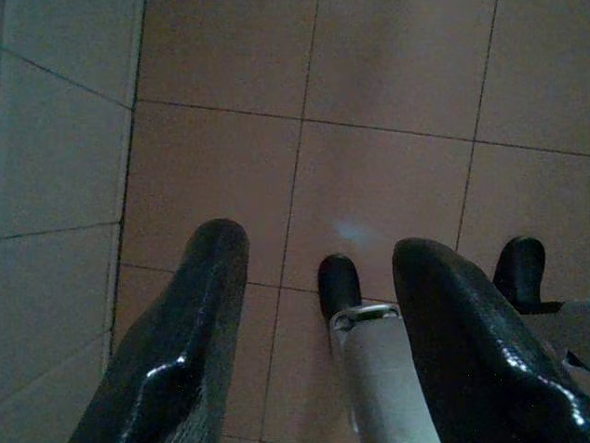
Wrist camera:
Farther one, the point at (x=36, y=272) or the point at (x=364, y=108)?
the point at (x=364, y=108)
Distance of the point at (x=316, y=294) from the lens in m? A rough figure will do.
0.68 meters
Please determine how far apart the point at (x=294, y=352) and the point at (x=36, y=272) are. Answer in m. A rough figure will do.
0.43 meters
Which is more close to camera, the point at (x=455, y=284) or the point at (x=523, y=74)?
the point at (x=455, y=284)
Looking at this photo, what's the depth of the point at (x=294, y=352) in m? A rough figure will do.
0.69 meters
